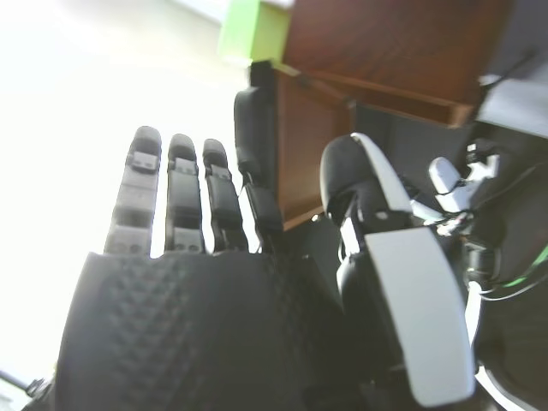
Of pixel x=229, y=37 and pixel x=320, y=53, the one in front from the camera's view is pixel x=320, y=53.
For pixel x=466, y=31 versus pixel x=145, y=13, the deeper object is pixel x=145, y=13.
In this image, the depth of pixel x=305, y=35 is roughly 16.2 centimeters.
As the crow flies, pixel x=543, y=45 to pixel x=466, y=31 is 10.3 centimeters.
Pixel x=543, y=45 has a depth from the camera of 17.3 centimeters.
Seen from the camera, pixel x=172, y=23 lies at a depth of 34.2 centimeters.
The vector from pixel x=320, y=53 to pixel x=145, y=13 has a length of 28.3 centimeters.
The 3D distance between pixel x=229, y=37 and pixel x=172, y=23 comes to 13.6 centimeters.
